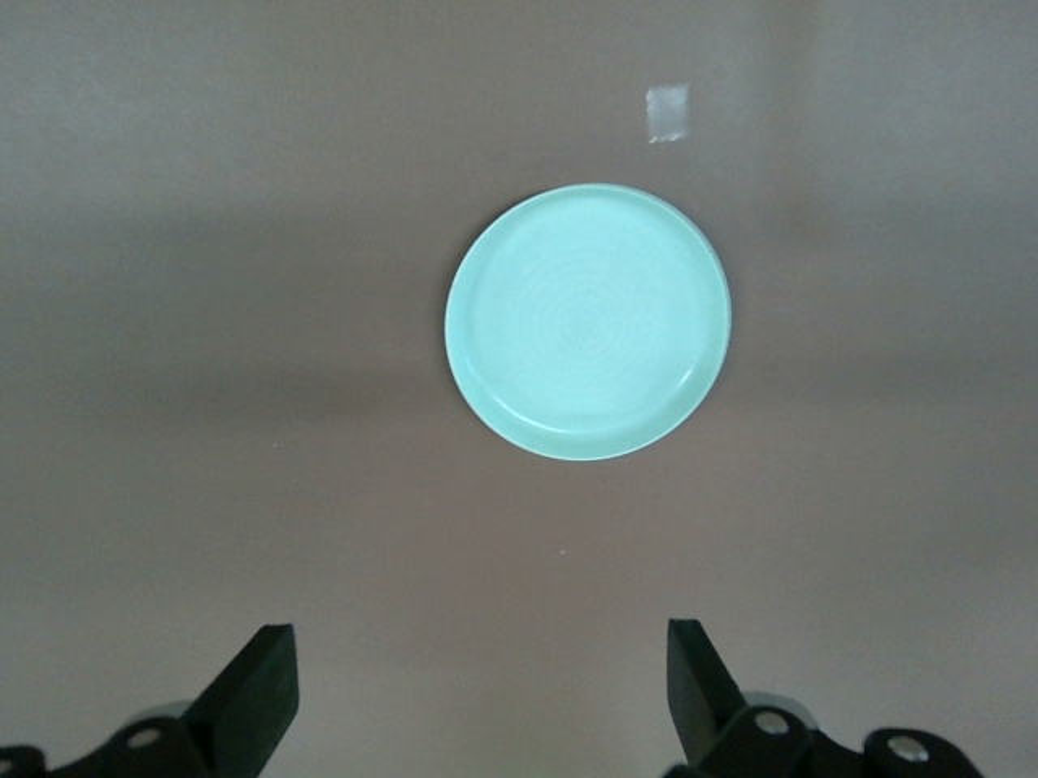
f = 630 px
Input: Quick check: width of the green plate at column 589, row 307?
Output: 18.6 centimetres
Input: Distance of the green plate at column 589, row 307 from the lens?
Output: 41.7 centimetres
